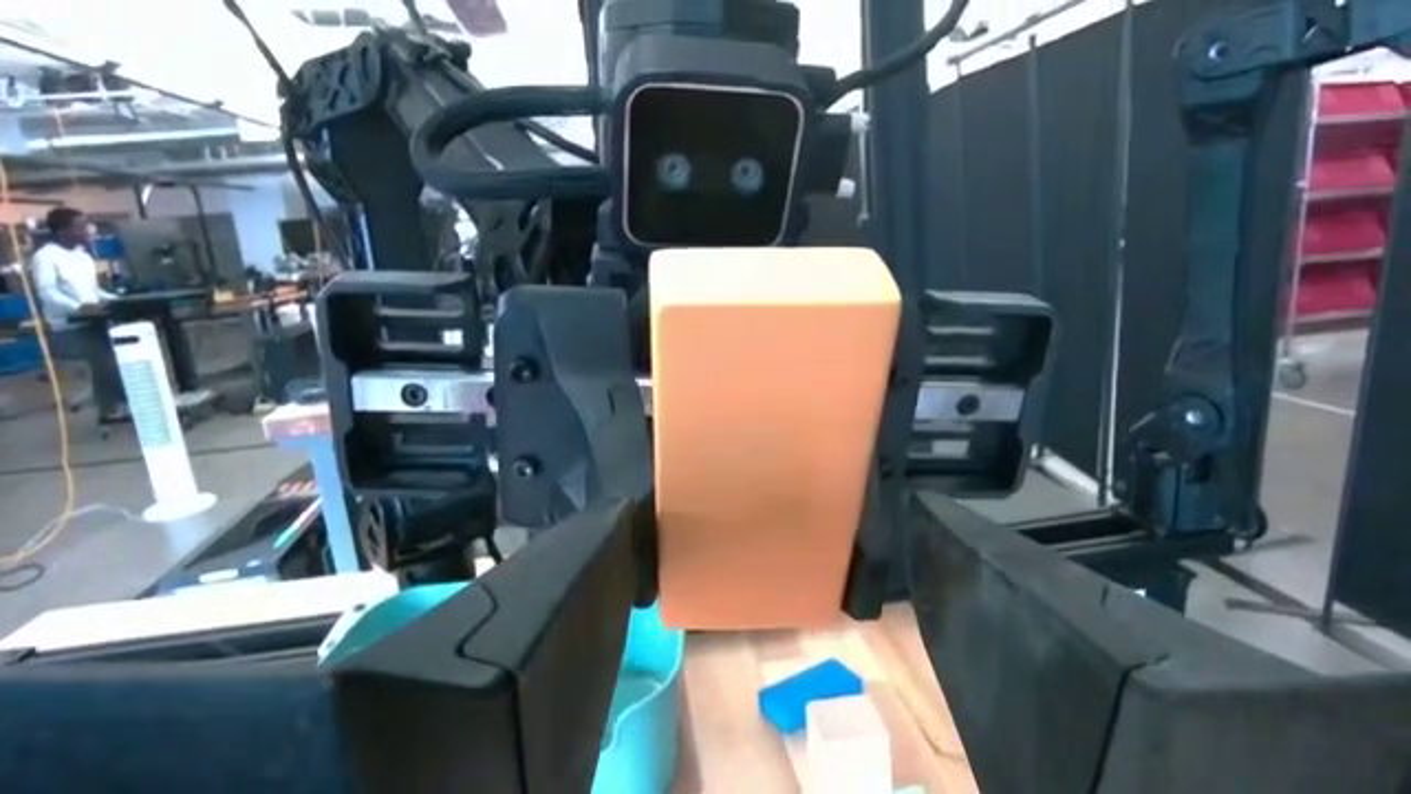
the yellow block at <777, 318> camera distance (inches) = 3
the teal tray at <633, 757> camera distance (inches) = 14
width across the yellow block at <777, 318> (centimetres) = 3
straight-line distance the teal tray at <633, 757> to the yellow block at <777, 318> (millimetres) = 328
